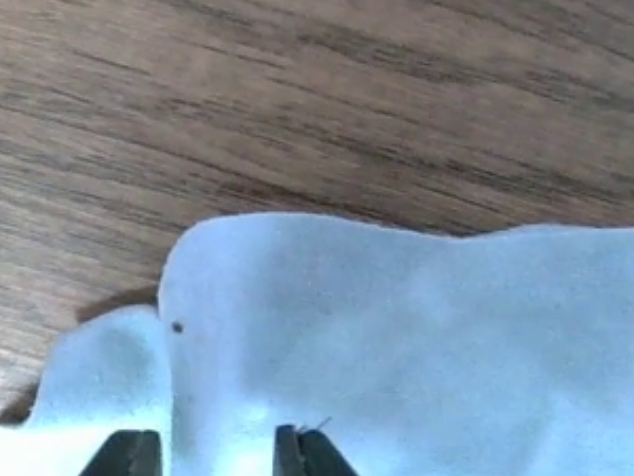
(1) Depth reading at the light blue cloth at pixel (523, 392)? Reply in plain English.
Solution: The depth is 11.4 cm.
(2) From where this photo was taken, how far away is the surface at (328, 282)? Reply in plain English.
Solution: 11.1 cm, roughly.
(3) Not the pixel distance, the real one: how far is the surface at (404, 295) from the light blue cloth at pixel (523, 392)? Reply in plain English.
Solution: Around 2.0 cm, point to point.
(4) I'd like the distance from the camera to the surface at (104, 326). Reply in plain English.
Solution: Its depth is about 11.3 cm.
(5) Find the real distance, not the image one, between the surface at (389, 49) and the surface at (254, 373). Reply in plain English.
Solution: It's about 4.6 cm.
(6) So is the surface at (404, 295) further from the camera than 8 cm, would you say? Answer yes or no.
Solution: Yes
